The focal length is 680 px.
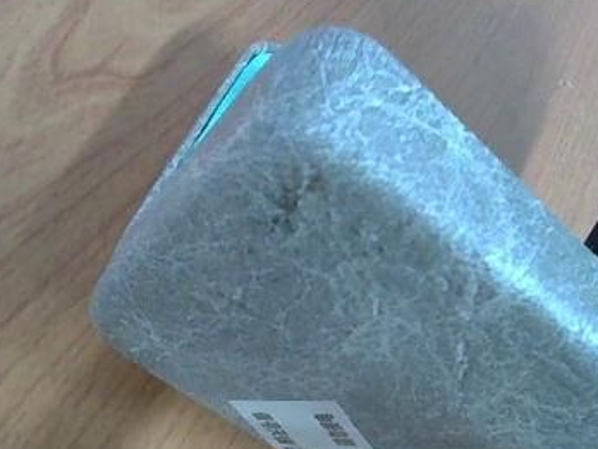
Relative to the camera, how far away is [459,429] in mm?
102

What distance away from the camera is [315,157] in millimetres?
75

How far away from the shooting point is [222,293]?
0.093 metres

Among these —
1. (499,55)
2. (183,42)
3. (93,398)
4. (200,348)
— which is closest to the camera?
(200,348)

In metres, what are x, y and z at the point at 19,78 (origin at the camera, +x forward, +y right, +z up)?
(0.140, -0.056, 0.029)

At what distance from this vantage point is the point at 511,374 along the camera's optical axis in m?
0.090

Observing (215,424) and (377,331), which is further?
(215,424)

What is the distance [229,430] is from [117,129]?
6.8 cm

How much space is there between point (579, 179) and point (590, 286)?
0.493ft

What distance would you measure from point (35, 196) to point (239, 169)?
0.070 m

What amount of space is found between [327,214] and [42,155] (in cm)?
8.1

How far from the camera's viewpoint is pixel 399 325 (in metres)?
0.088

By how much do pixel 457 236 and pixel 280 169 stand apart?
2.2cm

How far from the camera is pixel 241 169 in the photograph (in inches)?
3.11

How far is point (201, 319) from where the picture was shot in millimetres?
99

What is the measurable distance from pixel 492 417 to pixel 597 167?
16.3 cm

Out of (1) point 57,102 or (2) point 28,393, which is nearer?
(2) point 28,393

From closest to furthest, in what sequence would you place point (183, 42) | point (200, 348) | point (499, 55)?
point (200, 348) < point (183, 42) < point (499, 55)

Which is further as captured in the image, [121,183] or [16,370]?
[121,183]

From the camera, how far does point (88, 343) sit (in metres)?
0.129

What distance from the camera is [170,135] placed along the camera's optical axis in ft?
0.502

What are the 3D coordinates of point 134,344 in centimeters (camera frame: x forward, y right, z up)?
(10.9, -2.7, -2.0)

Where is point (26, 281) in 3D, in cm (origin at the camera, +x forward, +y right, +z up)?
(12.7, -5.1, -1.1)
